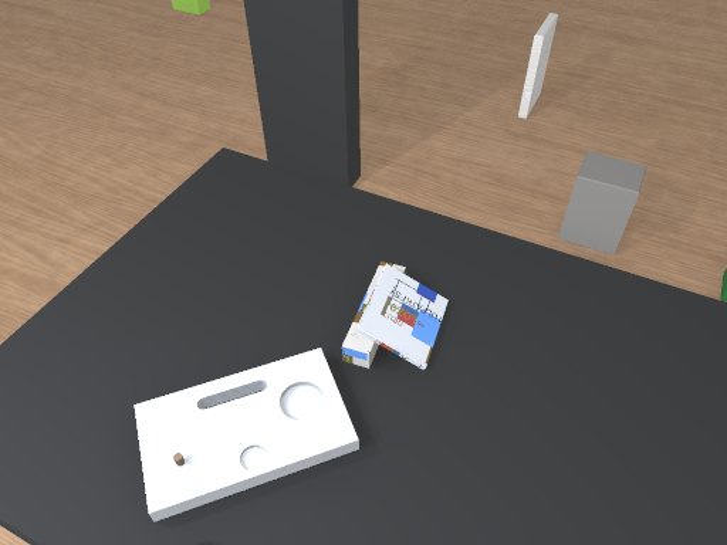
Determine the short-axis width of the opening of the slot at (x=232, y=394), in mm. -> 14
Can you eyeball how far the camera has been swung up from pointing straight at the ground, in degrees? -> 44
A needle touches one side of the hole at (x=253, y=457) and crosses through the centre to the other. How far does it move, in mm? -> 25
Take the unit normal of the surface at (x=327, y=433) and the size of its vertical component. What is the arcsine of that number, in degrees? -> 90
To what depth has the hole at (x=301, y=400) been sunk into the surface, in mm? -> 6
